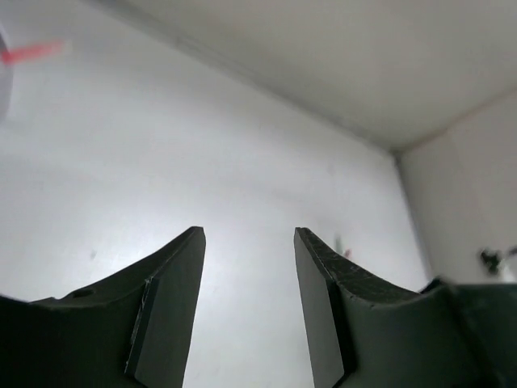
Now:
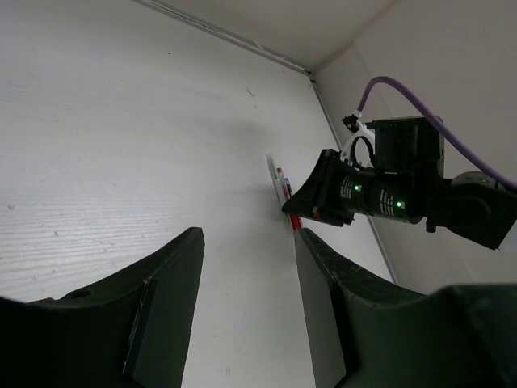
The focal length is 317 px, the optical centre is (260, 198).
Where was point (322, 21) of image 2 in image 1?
[415, 109]
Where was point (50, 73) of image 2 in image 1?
[156, 136]
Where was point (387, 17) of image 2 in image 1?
[488, 112]
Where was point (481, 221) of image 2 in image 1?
moved
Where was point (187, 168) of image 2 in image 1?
[255, 239]
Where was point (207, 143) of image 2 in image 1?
[278, 216]
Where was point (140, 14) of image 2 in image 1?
[242, 90]
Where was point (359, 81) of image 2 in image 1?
[447, 171]
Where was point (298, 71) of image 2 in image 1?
[382, 152]
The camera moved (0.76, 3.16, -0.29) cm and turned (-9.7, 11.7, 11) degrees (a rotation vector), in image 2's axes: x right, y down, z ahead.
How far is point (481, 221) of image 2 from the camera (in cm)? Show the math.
Same point in image 1: it moved, so can't triangulate
Depth ≈ 30.3 cm
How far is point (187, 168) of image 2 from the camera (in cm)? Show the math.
Same point in image 1: (255, 239)
Lens distortion: small
Corrected for the turn = (255, 239) rotated by (9.7, -11.7, -11) degrees = (193, 192)
Shift in y = 192 - 168 = 24 px
Pixels from centre = 192 - 198 = -6 px
Depth = (focal length · move down - pixels from centre · move ahead) / shift = (317 · 3.16 - (-6) · (-0.29)) / 24 = (1001.72 - 1.74) / 24 = 999.98 / 24 = 41.7 cm
